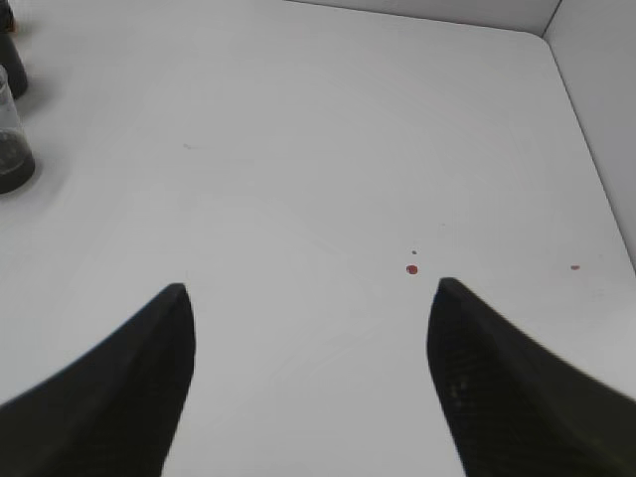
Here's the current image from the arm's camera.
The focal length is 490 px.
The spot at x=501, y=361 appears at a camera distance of 3 inches.
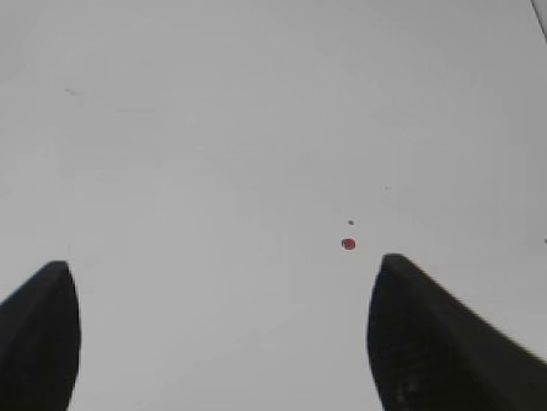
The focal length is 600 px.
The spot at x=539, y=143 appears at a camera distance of 19 inches.
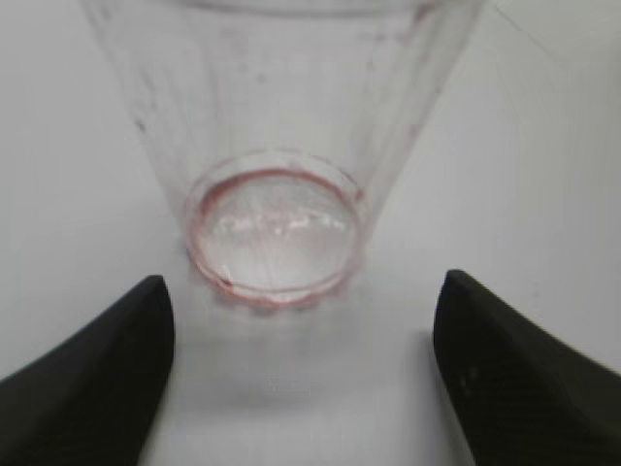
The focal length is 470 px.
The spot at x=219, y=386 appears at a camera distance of 5 inches.
